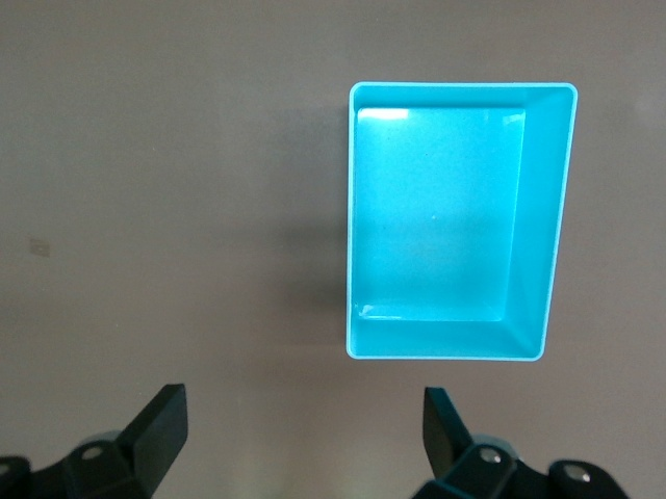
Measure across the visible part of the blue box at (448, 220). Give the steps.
Physical span ≈ 25.6 cm
Edge pixels: (348, 219), (560, 222)
Span in pixels = √((560 - 348)² + (222 - 219)²) = 212 px
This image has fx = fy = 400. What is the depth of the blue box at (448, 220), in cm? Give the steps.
Distance = focal length × physical span / span in pixels = 400 × 25.6 / 212 = 48.3 cm
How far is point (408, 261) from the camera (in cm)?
56.4
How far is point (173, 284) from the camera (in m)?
0.584
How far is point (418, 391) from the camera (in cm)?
61.1
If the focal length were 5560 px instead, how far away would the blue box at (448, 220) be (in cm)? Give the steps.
Distance = focal length × physical span / span in pixels = 5560 × 25.6 / 212 = 671.4 cm
